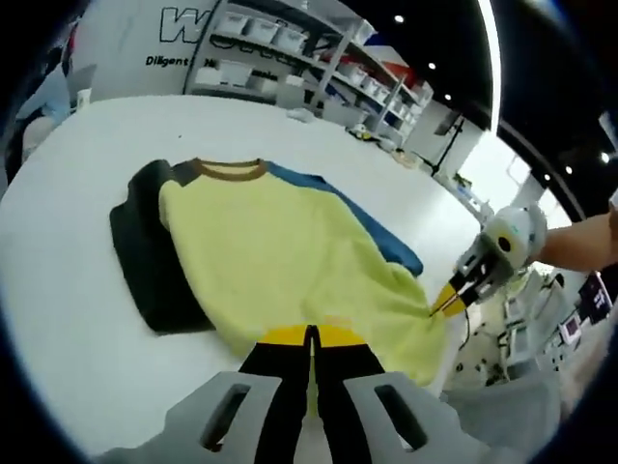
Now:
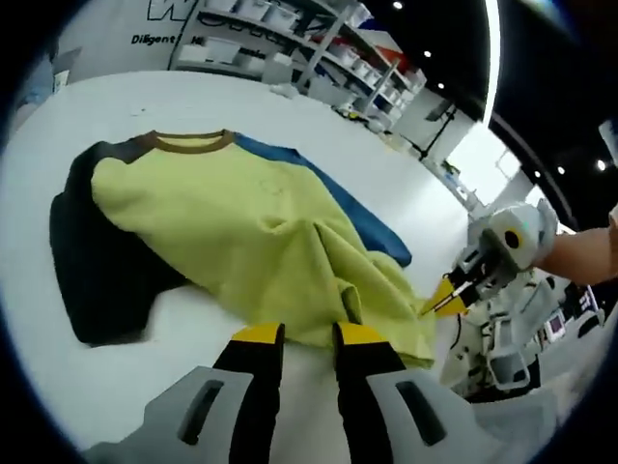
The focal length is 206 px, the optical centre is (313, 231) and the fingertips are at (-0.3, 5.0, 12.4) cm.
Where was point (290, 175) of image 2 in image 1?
[318, 200]
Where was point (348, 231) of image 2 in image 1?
[370, 246]
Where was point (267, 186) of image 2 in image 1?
[301, 211]
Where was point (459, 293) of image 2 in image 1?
[460, 294]
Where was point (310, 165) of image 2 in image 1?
[335, 190]
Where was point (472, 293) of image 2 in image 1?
[472, 293]
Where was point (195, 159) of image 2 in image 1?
[238, 186]
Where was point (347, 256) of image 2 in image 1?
[369, 271]
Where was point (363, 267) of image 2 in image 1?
[382, 279]
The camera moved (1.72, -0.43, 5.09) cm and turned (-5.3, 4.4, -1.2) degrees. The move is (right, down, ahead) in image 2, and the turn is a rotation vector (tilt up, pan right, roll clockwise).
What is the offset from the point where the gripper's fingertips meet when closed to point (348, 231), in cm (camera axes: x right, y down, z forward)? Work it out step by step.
Same point in image 1: (370, 246)
Lens distortion: small
Corrected for the turn = (370, 246) rotated by (5.3, -4.4, 1.2) degrees = (353, 228)
Shift in x = 353 - 348 = 5 px, too small to triangulate
Depth by eye: about 21.6 cm
Right of the camera = (x - centre x) * depth / focal length = (348 - 313) * 21.6 / 206 = 3.7 cm
Down from the camera = (y - centre y) * depth / focal length = (231 - 231) * 21.6 / 206 = 0.0 cm
Offset = (right, down, depth) - fingertips = (3.7, 0.0, 21.6) - (-0.3, 5.0, 12.4) = (4.0, -5.0, 9.2) cm
Between the fingers? no
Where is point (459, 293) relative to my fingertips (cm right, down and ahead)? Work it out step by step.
Same point in image 1: (460, 294)
Lens distortion: too large to triangulate
Depth by eye: about 18.8 cm
Right of the camera: about 17.1 cm
Down from the camera: about 7.2 cm
Offset = (right, down, depth) - fingertips = (17.1, 7.2, 18.8) - (-0.3, 5.0, 12.4) = (17.4, 2.2, 6.4) cm
Between the fingers? no
